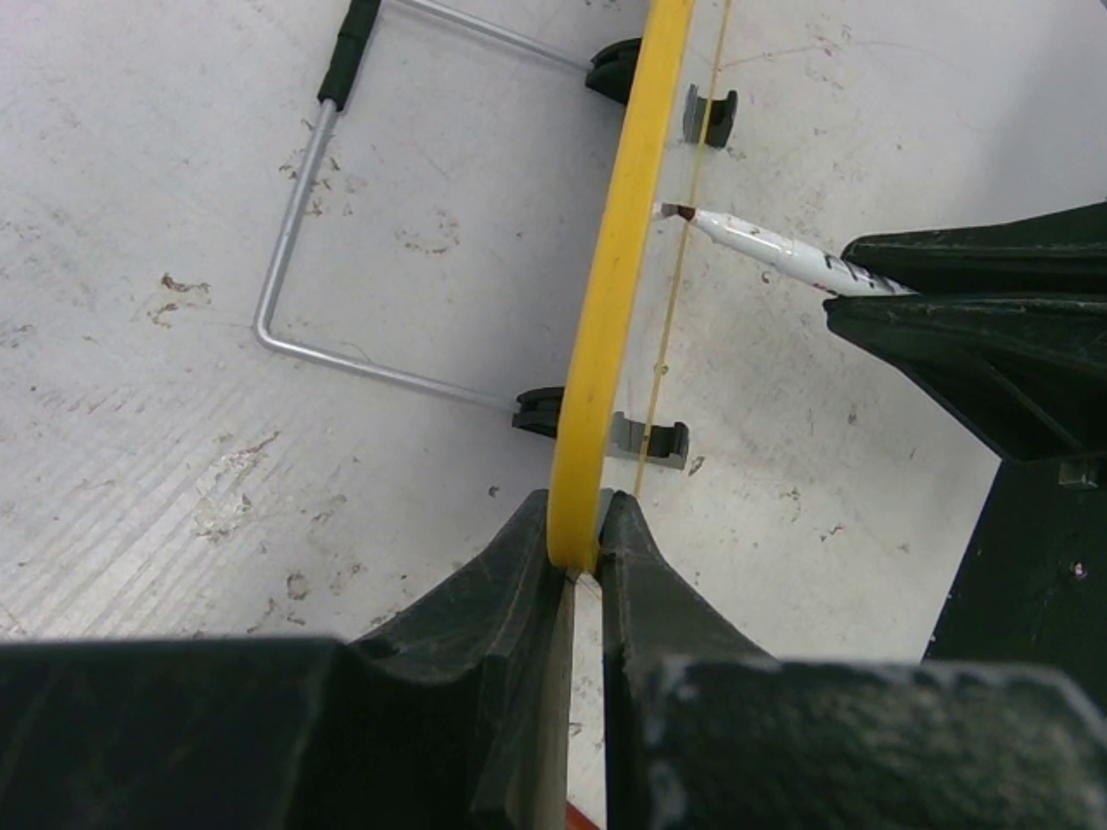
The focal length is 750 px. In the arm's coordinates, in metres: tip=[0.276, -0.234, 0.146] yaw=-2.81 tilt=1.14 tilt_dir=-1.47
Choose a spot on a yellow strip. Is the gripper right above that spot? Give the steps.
Yellow strip: at (595, 363)
Spot straight below the gripper: (431, 537)
Gap right in the picture ≈ -0.023 m (as if seen from straight overhead; perspective puts the point's pixel right of the landing spot)
Gap up in the picture ≈ 0.012 m
Picture right, in the arm's axes = (cos(yaw), sin(yaw)) = (cos(-2.81), sin(-2.81)) = (-0.946, -0.326)
Picture up, in the arm's axes = (-sin(yaw), cos(yaw)) = (0.326, -0.946)
Move = gap right * picture right + gap up * picture up = -0.023 * (-0.946, -0.326) + 0.012 * (0.326, -0.946) = (0.026, -0.004) m
Goal = tip + move = (0.276, -0.234) + (0.026, -0.004) = (0.302, -0.238) m
Distance to move = sqrt(0.026^2 + (-0.004)^2) = 0.026 m
Lined up (within 0.02 m)? 0.026 >= 0.02, so no
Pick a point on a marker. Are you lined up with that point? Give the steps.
Marker: at (799, 260)
Spot straight below the gripper: (431, 537)
Gap right in the picture ≈ 0.069 m
Gap up in the picture ≈ 0.072 m
Picture right, in the arm's axes = (cos(yaw), sin(yaw)) = (cos(-2.81), sin(-2.81)) = (-0.946, -0.326)
Picture up, in the arm's axes = (-sin(yaw), cos(yaw)) = (0.326, -0.946)
Move = gap right * picture right + gap up * picture up = 0.069 * (-0.946, -0.326) + 0.072 * (0.326, -0.946) = (-0.042, -0.091) m
Goal = tip + move = (0.276, -0.234) + (-0.042, -0.091) = (0.234, -0.325) m
Distance to move = sqrt((-0.042)^2 + (-0.091)^2) = 0.100 m
Lined up (within 0.02 m)? 0.100 >= 0.02, so no
